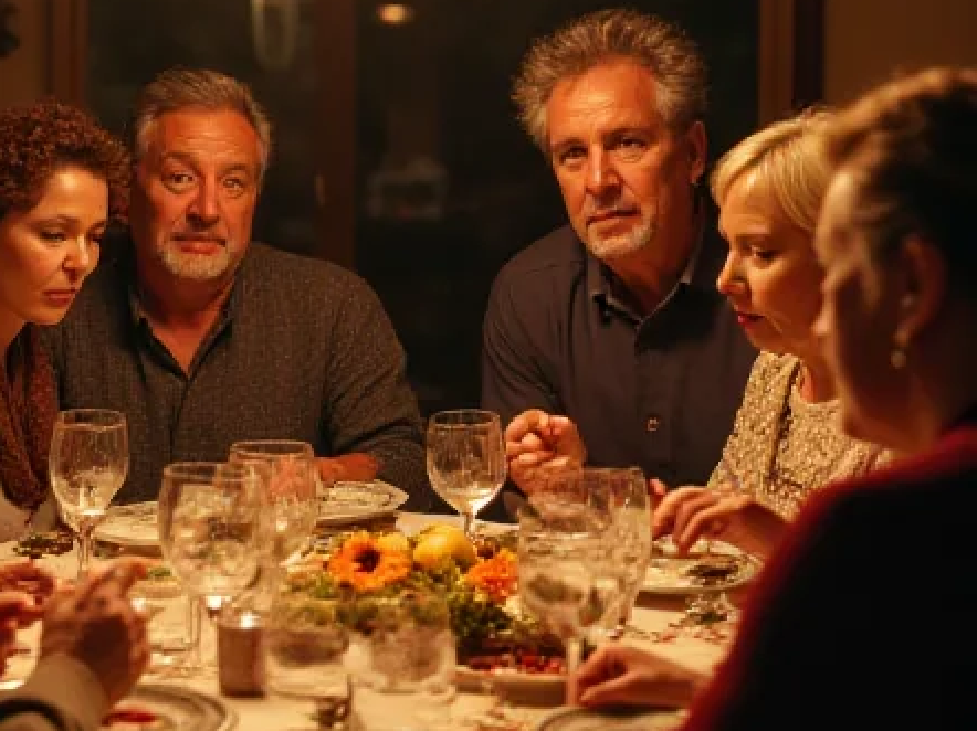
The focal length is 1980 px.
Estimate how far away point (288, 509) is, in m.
2.287
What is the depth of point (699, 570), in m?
2.475
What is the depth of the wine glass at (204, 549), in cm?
205.7
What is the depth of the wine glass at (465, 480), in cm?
248.6
